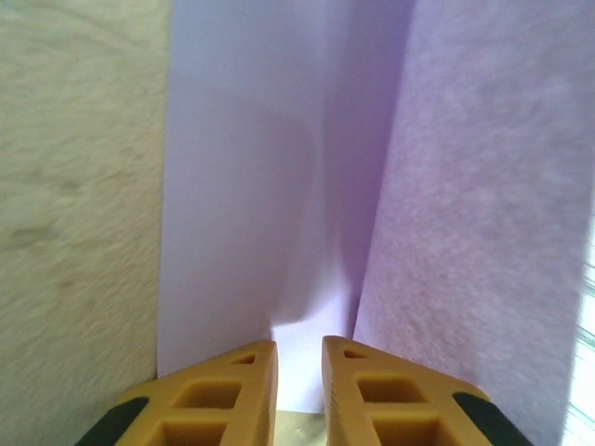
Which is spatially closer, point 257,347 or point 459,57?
point 459,57

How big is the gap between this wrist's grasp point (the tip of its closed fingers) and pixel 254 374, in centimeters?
2.4

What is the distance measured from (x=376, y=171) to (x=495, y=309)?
0.037 m

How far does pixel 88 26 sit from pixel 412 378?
7.4 cm

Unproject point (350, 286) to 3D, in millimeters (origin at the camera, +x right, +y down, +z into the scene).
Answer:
(16, 19, 104)

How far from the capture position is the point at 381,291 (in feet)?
0.311

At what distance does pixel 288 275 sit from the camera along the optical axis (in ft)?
0.267

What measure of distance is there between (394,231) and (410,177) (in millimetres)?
14

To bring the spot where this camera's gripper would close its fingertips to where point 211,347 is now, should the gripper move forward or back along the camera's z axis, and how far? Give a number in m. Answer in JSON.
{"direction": "back", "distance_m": 0.017}

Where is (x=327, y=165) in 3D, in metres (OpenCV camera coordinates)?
(0.007, -0.011, 0.071)

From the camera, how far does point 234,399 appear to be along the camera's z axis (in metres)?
0.072

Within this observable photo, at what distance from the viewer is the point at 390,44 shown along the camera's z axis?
6.5 cm

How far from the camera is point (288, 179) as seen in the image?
0.216 ft

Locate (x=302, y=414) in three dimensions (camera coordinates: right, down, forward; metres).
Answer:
(0.003, 0.077, 0.142)

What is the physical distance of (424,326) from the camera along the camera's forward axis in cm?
8.0

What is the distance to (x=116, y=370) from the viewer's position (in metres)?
0.063

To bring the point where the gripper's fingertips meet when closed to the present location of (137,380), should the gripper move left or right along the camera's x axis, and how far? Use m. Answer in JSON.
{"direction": "left", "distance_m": 0.031}

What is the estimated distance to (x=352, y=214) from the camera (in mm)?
86

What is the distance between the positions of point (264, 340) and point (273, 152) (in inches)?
1.94

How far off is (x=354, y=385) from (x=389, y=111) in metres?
0.054

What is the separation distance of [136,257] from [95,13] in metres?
0.032

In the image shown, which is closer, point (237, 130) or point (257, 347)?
point (237, 130)

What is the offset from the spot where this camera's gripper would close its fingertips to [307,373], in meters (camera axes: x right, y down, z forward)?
(0.004, 0.016, 0.025)

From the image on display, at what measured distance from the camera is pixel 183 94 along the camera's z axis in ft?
0.148
